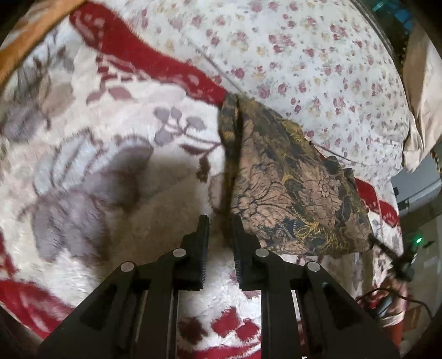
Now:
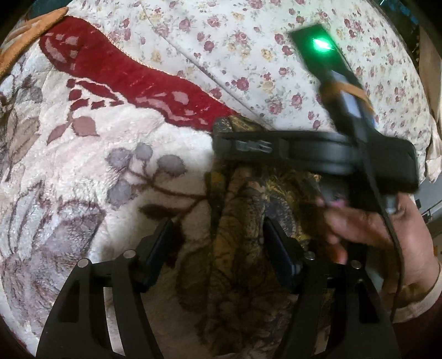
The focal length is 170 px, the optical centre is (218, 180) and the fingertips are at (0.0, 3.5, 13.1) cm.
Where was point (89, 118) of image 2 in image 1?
[122, 88]
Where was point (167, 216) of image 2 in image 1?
[197, 153]
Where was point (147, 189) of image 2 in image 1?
[182, 135]
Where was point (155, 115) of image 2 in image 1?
[179, 90]
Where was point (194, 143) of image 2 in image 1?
[208, 111]
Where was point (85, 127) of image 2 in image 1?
[121, 94]
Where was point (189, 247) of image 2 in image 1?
[213, 172]
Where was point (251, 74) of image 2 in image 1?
[247, 66]
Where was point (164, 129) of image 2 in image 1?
[187, 100]
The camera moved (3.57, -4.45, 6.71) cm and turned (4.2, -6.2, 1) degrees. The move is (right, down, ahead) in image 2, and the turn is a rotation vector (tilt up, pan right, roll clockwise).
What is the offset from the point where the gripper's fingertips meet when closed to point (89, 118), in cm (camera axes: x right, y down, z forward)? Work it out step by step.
In image 1: (122, 88)
Lens distortion: too large to triangulate
Estimated depth: about 15.4 cm
Right of the camera: about -15.9 cm
Down from the camera: about -7.7 cm
Offset = (right, down, depth) - fingertips = (-15.9, -7.7, 15.4) - (0.0, 3.5, 13.1) = (-15.9, -11.2, 2.3) cm
Would the fingertips close on that exact spot? no
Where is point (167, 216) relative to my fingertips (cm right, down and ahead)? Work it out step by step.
In image 1: (197, 153)
Lens distortion: small
Without the rotation = (197, 153) rotated by (-4.2, 6.2, -1) degrees = (215, 166)
Shift in y = 166 - 216 = -50 px
Pixels from centre = 166 - 180 = -14 px
Depth = (focal length * move down - pixels from centre * move ahead) / shift = (170 * (-4.45) - (-14) * 6.71) / (-50) = (-756.5 - (-93.94)) / (-50) = -662.56 / (-50) = 13.3 cm
Right of the camera: about -4.2 cm
Down from the camera: about 2.9 cm
Offset = (right, down, depth) - fingertips = (-4.2, 2.9, 13.3) - (0.0, 3.5, 13.1) = (-4.2, -0.6, 0.2) cm
Would the fingertips close on that exact spot? maybe
